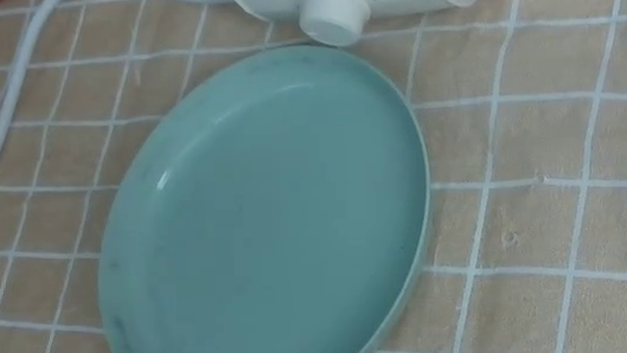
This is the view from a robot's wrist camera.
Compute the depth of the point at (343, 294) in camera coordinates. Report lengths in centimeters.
Its depth is about 47.7 centimeters.
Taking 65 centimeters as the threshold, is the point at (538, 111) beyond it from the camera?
No
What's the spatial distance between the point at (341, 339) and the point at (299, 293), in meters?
Best guess: 0.035 meters.
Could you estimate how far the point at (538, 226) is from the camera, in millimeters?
The camera is 448 millimeters from the point at (538, 226).
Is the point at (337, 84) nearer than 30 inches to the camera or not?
Yes
